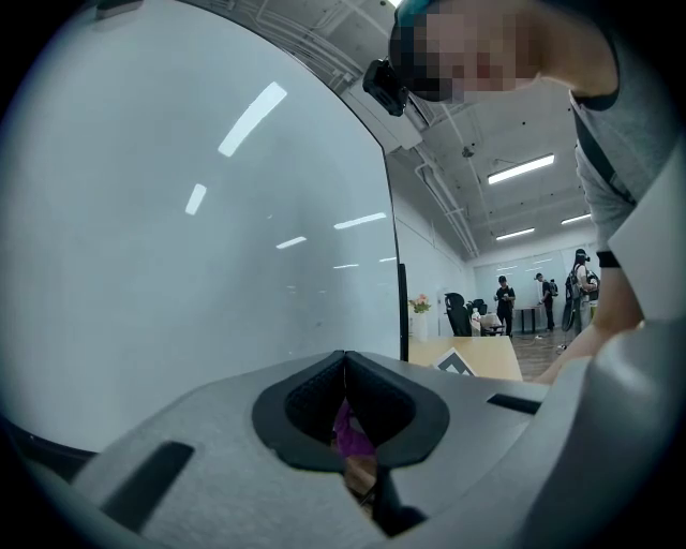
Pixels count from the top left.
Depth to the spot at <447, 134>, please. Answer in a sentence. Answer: The spot at <447, 134> lies at roughly 198 centimetres from the camera.
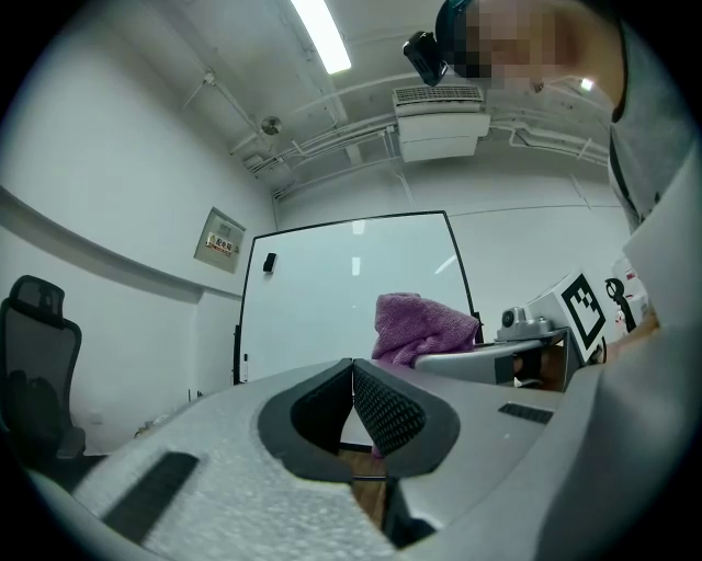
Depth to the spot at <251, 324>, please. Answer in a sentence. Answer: The spot at <251, 324> lies at roughly 82 centimetres from the camera.
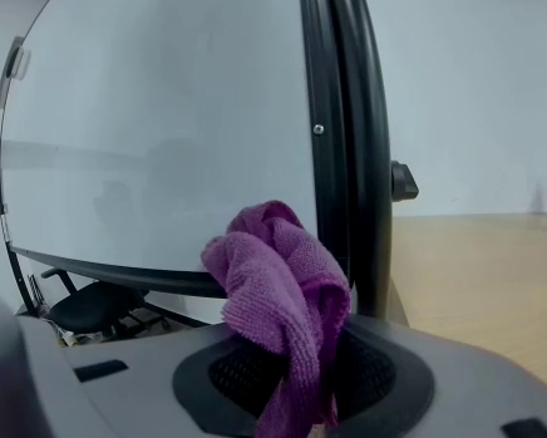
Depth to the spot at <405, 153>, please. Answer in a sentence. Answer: The spot at <405, 153> lies at roughly 60 centimetres from the camera.
